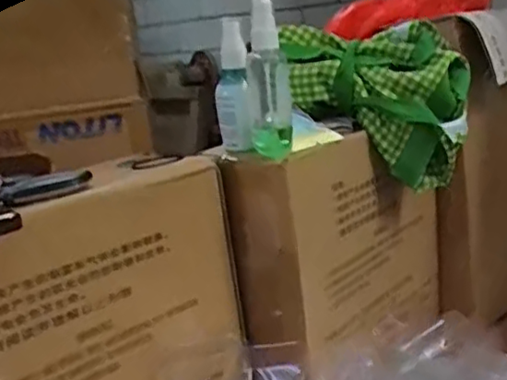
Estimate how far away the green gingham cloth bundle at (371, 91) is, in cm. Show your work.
Edge pixels: (289, 81), (470, 81)
Real size ≈ 18.6 cm
Apparent size = 470 − 289 = 181 px
Focal length ≈ 660 px
Distance from the camera = focal length × real size / apparent size = 660 × 18.6 / 181 = 67.8 cm
